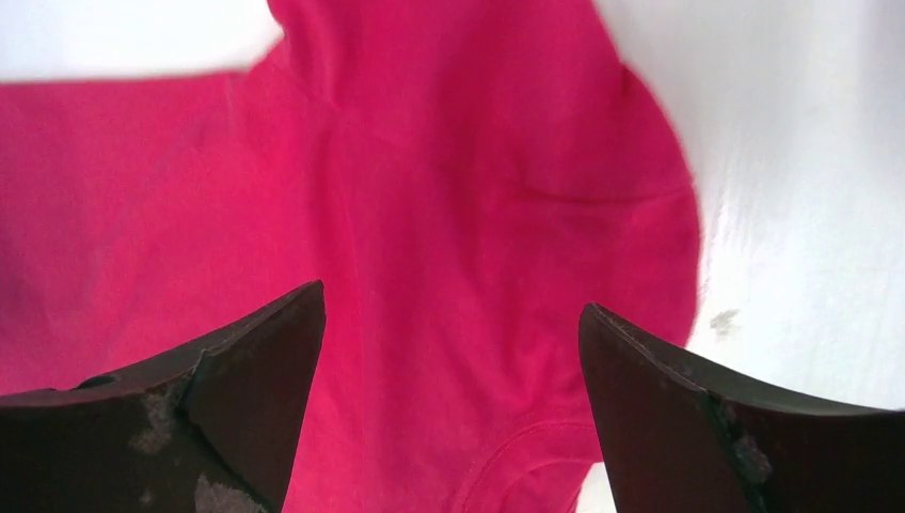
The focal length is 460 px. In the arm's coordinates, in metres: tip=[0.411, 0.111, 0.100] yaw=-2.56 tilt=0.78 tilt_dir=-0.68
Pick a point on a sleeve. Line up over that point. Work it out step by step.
Sleeve: at (470, 182)
Where the gripper would land: (494, 270)
Gap right in the picture ≈ -0.012 m
Gap up in the picture ≈ 0.042 m
Picture right, in the arm's axes = (cos(yaw), sin(yaw)) = (cos(-2.56), sin(-2.56)) = (-0.836, -0.549)
Picture up, in the arm's axes = (-sin(yaw), cos(yaw)) = (0.549, -0.836)
Move = gap right × picture right + gap up × picture up = -0.012 × (-0.836, -0.549) + 0.042 × (0.549, -0.836) = (0.033, -0.029) m
Target = tip + move = (0.411, 0.111) + (0.033, -0.029) = (0.444, 0.082) m
Length of the move = √(0.033² + (-0.029)²) = 0.044 m
Lined up before the move (within 0.02 m)? 0.044 ≥ 0.02, so no
